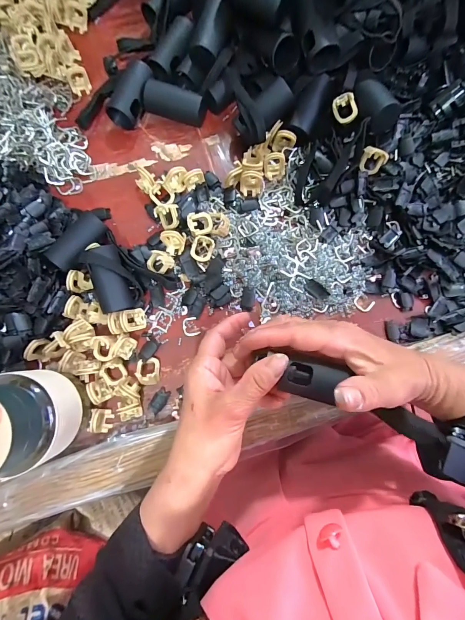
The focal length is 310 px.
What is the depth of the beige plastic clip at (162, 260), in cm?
31.1
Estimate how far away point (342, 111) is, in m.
0.309
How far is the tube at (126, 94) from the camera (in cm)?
32.8
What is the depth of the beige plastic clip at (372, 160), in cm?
31.3
